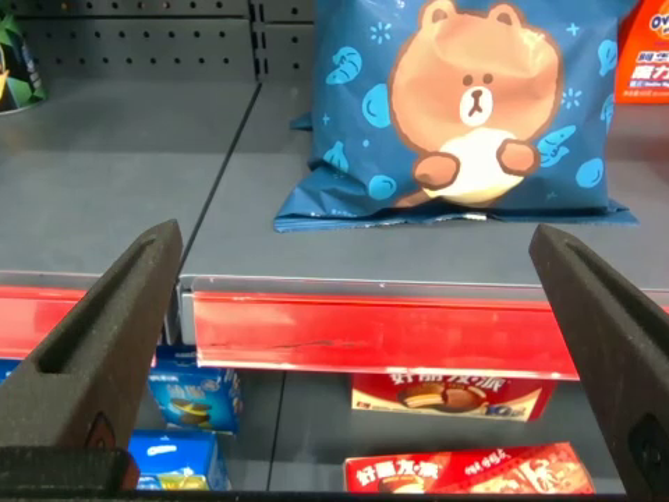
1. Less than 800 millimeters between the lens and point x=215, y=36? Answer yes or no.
yes
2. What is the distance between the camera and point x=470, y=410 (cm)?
roughly 62.4 centimeters
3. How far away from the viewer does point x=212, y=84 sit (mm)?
roughly 450 millimeters
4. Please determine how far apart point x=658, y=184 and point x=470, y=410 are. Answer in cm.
roughly 41.6 centimeters
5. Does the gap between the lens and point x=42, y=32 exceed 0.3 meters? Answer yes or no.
yes
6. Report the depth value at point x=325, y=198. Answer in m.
roughly 0.264 meters
